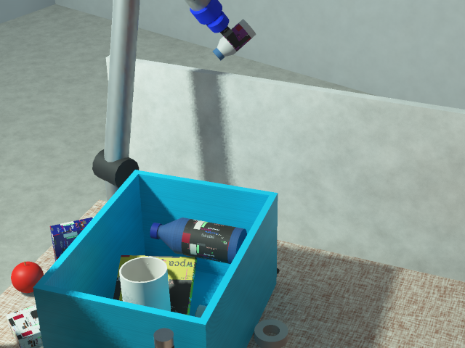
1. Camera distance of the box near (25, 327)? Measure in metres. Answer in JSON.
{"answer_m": 1.55}
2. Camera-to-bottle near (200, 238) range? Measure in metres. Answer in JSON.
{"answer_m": 1.49}
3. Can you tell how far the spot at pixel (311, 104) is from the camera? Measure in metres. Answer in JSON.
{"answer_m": 1.76}
